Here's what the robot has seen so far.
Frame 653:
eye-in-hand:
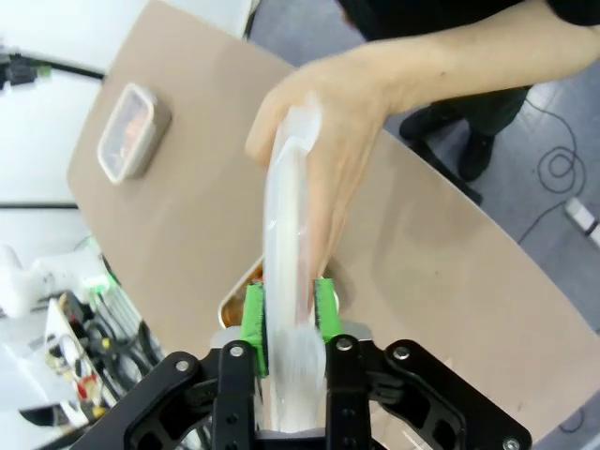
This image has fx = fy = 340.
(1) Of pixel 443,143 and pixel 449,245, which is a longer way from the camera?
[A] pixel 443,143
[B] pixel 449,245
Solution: [A]
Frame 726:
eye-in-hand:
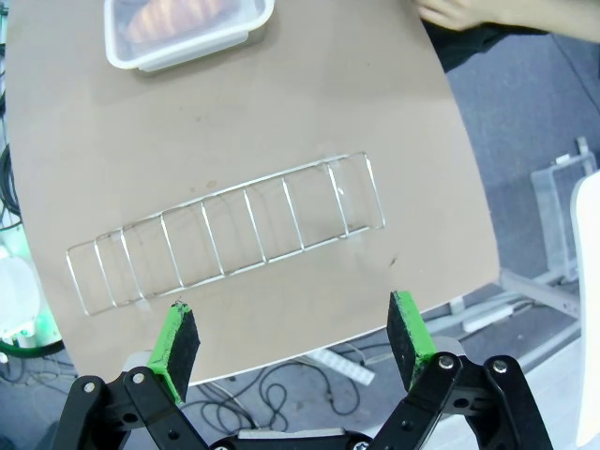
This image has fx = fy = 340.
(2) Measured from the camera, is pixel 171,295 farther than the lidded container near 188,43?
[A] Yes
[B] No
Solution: [A]
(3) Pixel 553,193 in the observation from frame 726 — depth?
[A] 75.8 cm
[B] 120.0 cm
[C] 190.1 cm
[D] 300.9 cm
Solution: [B]
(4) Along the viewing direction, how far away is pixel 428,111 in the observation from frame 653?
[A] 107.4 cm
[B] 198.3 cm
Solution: [A]
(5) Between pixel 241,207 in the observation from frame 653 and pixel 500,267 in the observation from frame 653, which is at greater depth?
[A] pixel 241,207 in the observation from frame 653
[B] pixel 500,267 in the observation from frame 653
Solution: [A]
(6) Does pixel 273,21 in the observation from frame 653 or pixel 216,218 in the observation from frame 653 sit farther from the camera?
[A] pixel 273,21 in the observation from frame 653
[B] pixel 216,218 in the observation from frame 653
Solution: [A]
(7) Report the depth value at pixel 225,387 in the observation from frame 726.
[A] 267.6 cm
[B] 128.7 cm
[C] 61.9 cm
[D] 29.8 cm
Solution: [B]
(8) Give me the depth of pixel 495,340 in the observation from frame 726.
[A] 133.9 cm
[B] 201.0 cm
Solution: [A]
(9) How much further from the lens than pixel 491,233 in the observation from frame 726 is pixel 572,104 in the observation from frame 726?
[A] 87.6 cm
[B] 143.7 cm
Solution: [A]
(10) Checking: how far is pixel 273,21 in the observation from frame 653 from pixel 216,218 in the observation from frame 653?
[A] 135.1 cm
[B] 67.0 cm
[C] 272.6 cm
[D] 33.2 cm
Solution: [A]
